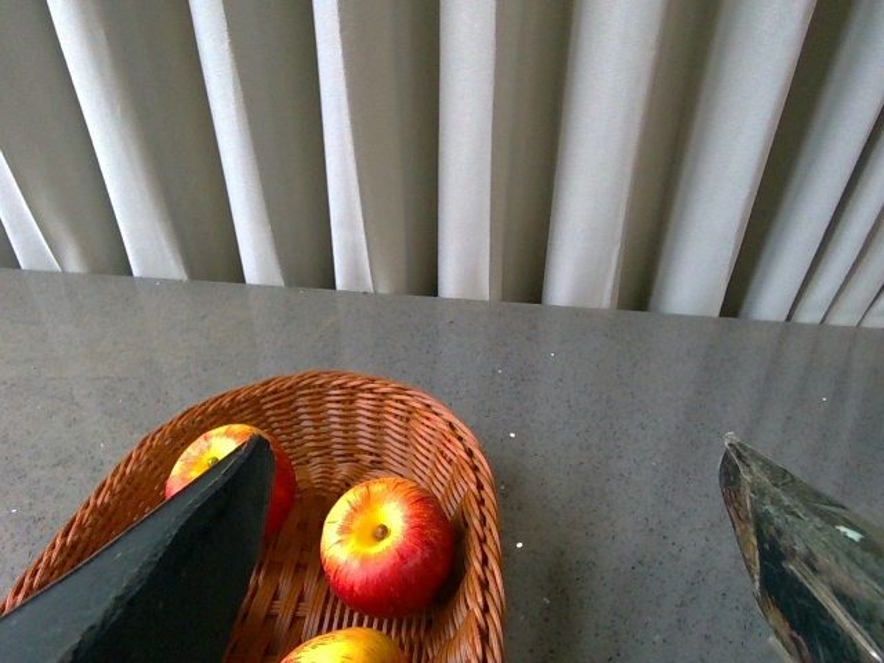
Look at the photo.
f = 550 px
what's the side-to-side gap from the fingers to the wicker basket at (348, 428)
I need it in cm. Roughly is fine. 8 cm left
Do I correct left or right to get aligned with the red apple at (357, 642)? left
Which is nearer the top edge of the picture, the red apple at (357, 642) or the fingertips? the fingertips
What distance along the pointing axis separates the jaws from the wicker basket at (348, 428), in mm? 246 mm
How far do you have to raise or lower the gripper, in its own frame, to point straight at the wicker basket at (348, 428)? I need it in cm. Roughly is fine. 19 cm down
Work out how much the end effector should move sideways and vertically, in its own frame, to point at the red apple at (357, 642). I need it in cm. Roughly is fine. 4 cm left; 15 cm down
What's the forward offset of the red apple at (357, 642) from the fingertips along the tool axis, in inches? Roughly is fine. 2 in
